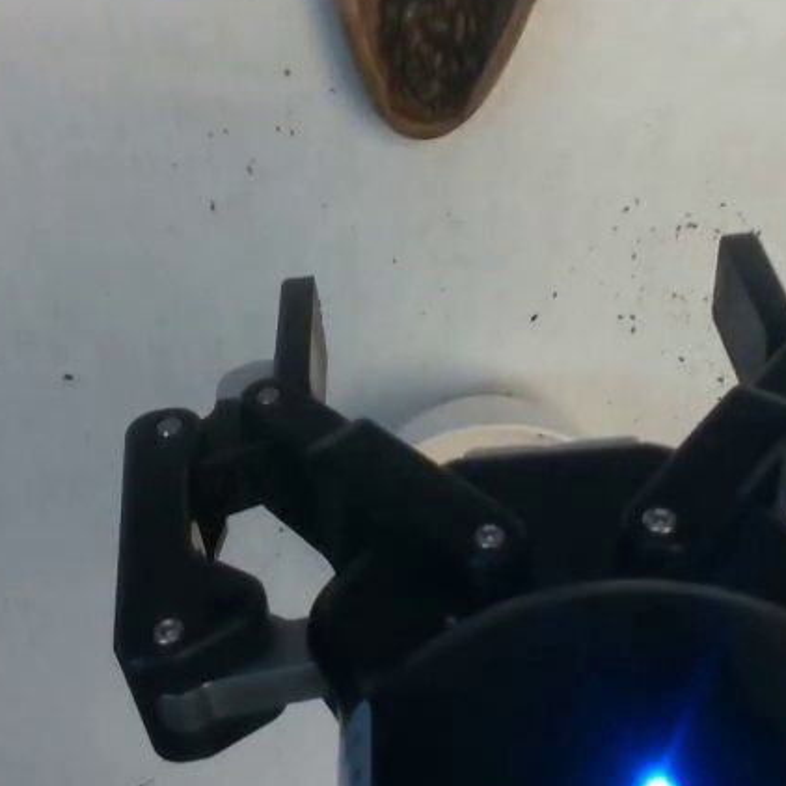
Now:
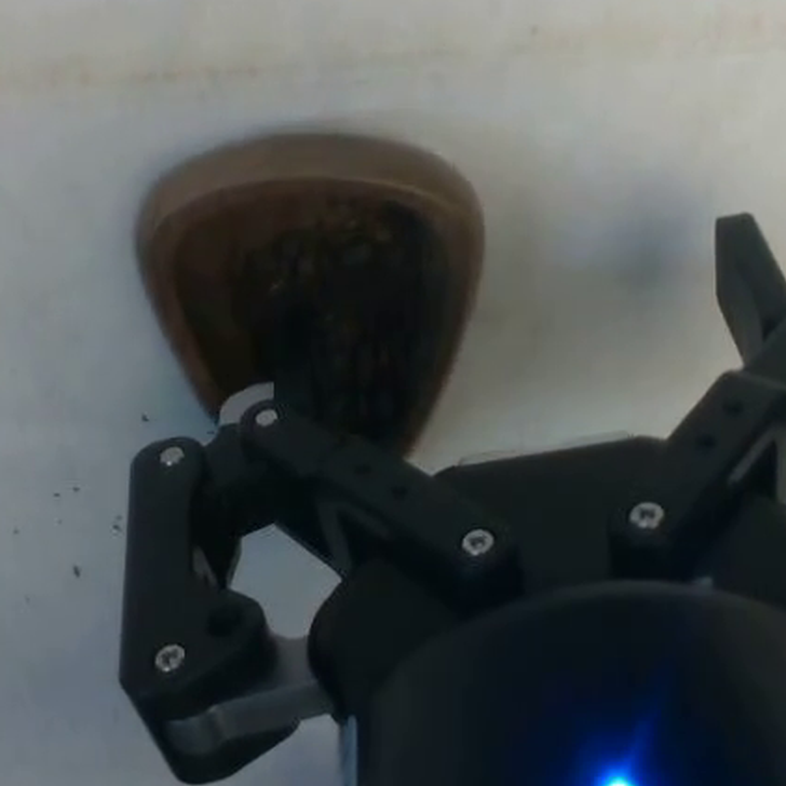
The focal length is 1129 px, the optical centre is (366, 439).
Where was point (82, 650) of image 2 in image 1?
[203, 280]
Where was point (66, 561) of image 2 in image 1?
[206, 196]
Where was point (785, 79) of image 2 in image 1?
out of view
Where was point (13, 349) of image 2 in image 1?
[203, 2]
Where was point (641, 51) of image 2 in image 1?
out of view
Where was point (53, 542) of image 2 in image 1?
[199, 178]
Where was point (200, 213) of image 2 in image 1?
out of view
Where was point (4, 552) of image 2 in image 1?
[161, 183]
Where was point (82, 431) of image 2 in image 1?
[239, 79]
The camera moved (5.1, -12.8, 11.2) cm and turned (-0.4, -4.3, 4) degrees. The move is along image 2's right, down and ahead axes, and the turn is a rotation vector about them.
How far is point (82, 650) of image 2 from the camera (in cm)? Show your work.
Match in image 1: (203, 280)
Lens distortion: small
With the camera's turn undone = (203, 280) rotated by (0.4, 4.3, -4) degrees = (278, 282)
Disparity in y = 282 - 650 = -368 px
Pixels from centre = 282 - 439 = -157 px
Depth = (focal length * move down - pixels from centre * move ahead) / disparity = (1129 * (-12.8) - (-157) * 11.2) / (-368) = (-14451.2 - (-1758.4)) / (-368) = -12692.8 / (-368) = 34.5 cm
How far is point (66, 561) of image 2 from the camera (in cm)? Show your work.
Match in image 1: (206, 196)
Lens distortion: small
With the camera's turn undone = (206, 196) rotated by (0.4, 4.3, -4) degrees = (275, 199)
Disparity in y = 199 - 561 = -362 px
Pixels from centre = 199 - 439 = -240 px
Depth = (focal length * move down - pixels from centre * move ahead) / disparity = (1129 * (-12.8) - (-240) * 11.2) / (-362) = (-14451.2 - (-2688)) / (-362) = -11763.2 / (-362) = 32.5 cm
